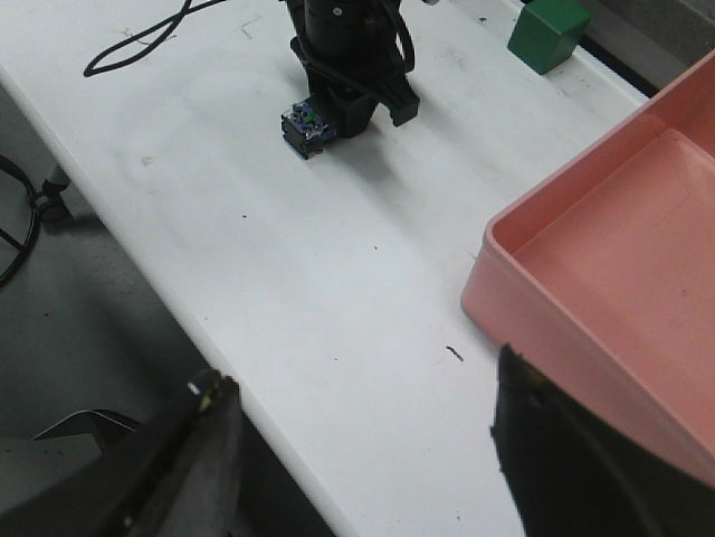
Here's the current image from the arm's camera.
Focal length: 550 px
**Question:** Camera-to-spot at pixel [216, 141] range?
**Answer:** 46.7 centimeters or so.

**Question:** Estimate depth: the spot at pixel [344, 161].
**Answer:** Somewhere near 47.3 centimeters.

**Question:** What's the camera's distance to the spot at pixel [162, 132]?
**Answer:** The camera is 46.5 centimeters from the spot at pixel [162, 132].

**Question:** what is distance of the spot at pixel [426, 151] to the camera
**Answer:** Its depth is about 48.9 centimeters.

